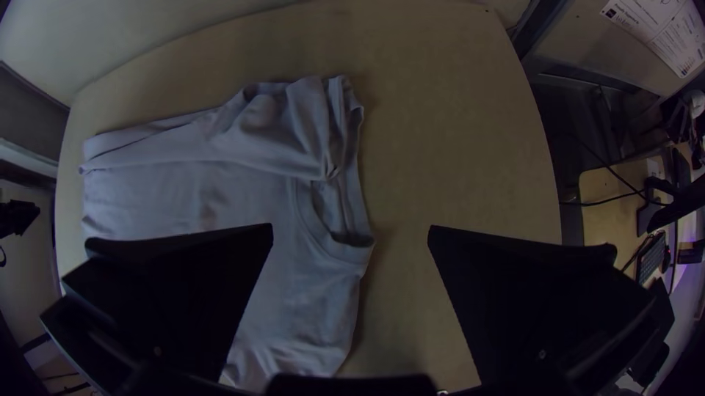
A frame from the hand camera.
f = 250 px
| farther one between pixel <501, 317> and pixel <472, 72> | pixel <472, 72> |
| 3D distance between pixel <540, 213> and pixel <172, 174> | 55 cm |
| spatial distance pixel <501, 317> to pixel <424, 45> | 39 cm |
| lens-to-pixel <415, 55> distance | 35 cm |
| Euclidean distance pixel <472, 72> to pixel <415, 55> | 9 cm |
| pixel <424, 45> distance to camera | 35 cm |
